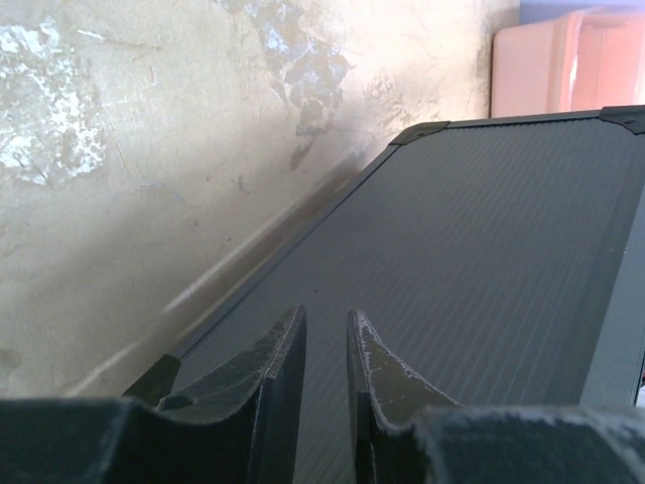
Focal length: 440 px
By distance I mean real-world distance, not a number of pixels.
**How far is point (616, 291) located from point (398, 32)?**
About 0.354 metres

**What's the depth to point (619, 49)?**
About 0.527 metres

**Can you tell how far point (538, 347) is from the camera?**
About 0.181 metres

**Which is nearer to the camera, would you say: point (616, 291) or point (481, 77)?**
Point (616, 291)

**Estimate how far point (481, 77) lies from point (181, 176) in the physical scene.**
About 0.507 metres

**What is the Euclidean distance between point (619, 49) and point (264, 372)?**
About 0.646 metres

